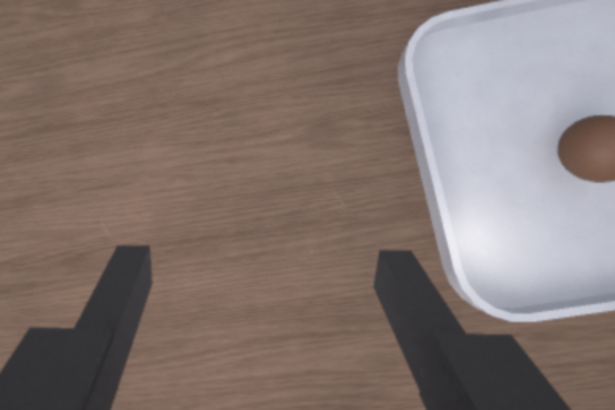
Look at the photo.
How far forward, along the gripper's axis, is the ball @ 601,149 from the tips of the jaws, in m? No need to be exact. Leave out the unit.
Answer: 0.06
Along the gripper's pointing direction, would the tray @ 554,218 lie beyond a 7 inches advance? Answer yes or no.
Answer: no
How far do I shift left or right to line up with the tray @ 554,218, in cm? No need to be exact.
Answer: 18 to the right
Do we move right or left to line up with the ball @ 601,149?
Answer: right
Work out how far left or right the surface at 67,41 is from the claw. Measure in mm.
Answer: 142 to the left
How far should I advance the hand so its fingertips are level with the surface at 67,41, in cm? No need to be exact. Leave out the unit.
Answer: 18
